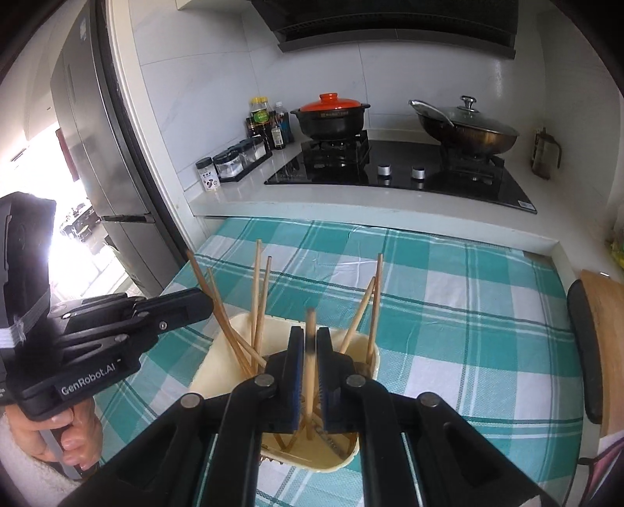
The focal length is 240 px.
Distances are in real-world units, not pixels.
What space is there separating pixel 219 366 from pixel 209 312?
0.324ft

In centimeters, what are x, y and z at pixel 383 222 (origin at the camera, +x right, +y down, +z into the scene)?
(16.0, -10.1, 48.6)

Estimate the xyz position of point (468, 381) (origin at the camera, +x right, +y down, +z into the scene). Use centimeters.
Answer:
(21.9, 15.2, 24.6)

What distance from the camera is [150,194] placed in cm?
61.3

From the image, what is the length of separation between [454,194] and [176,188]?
30.11 inches

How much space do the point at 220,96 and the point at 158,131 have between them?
1.044ft

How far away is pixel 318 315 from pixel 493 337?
289 mm

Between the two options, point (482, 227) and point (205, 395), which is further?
point (482, 227)

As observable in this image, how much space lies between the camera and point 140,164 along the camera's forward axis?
0.527 meters

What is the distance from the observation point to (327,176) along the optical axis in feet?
2.008

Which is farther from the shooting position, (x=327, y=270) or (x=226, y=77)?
(x=226, y=77)

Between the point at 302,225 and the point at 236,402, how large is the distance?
50.9 cm

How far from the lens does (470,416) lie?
8.29 inches

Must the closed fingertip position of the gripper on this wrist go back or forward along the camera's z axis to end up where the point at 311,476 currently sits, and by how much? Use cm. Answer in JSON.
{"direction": "forward", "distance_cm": 7.7}

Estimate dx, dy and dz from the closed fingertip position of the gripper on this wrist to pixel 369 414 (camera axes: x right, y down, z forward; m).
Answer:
(0.018, 0.008, -0.067)

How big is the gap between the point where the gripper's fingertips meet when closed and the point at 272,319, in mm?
113

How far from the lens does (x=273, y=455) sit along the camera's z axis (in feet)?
0.462

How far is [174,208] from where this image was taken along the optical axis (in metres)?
0.642

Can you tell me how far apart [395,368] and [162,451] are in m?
0.303

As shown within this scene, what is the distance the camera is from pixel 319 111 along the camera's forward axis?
567 mm

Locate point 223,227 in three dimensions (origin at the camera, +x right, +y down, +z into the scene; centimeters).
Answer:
(-23.5, -11.9, 63.3)

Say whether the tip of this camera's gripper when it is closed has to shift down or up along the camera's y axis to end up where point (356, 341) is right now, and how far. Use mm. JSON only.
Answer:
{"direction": "down", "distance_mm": 24}

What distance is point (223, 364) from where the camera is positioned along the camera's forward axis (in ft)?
0.733

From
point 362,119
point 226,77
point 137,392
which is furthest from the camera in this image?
point 226,77

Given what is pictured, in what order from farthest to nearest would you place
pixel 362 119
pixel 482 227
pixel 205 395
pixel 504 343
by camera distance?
pixel 362 119, pixel 482 227, pixel 504 343, pixel 205 395

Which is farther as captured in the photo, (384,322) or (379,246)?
(379,246)

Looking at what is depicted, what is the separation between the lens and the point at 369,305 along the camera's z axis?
36.7 centimetres
